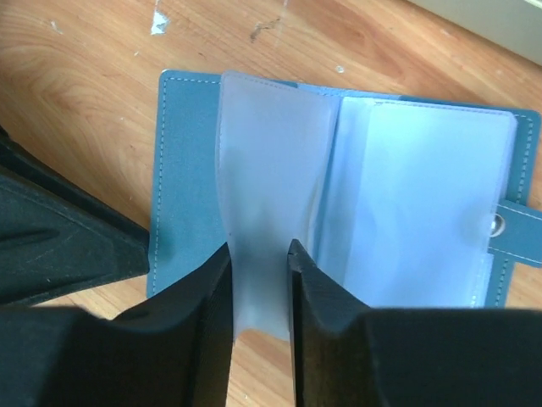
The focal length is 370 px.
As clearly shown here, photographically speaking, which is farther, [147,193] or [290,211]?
[147,193]

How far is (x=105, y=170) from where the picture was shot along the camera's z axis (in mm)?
169

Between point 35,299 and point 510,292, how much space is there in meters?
0.197

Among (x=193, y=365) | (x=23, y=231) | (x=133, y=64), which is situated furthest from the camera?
(x=133, y=64)

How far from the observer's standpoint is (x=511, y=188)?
0.493 ft

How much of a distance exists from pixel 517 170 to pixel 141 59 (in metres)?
0.169

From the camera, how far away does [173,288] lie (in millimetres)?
93

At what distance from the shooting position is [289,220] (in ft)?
0.473

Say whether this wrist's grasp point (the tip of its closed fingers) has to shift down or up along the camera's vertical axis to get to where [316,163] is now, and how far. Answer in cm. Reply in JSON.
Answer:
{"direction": "up", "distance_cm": 3.5}

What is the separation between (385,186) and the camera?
14.8 centimetres

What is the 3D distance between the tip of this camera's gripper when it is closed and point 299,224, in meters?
0.018

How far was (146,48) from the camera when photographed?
0.160m

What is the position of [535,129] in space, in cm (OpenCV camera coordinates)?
(11.0, -3.1, 14.7)

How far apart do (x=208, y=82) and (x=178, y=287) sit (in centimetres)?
9.6

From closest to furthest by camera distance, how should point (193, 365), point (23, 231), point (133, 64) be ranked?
1. point (193, 365)
2. point (23, 231)
3. point (133, 64)

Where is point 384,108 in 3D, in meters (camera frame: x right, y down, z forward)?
(0.045, -0.038, 0.144)

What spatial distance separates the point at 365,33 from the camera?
0.150 metres

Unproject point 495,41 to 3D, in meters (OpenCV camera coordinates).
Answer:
(0.090, -0.065, 0.141)

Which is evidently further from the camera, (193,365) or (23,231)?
(23,231)

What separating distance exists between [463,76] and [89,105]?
6.45 inches

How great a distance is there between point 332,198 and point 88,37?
0.129m

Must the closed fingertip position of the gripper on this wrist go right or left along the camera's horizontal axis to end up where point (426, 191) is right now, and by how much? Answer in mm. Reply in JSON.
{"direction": "right", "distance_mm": 65}

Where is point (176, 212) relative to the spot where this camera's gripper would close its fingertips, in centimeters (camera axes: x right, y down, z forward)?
(-4.0, -1.5, 1.6)

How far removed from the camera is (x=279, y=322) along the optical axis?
0.146 metres

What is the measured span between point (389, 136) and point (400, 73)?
3.0 centimetres

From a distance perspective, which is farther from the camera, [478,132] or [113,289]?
[113,289]

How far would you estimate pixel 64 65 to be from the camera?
164 millimetres
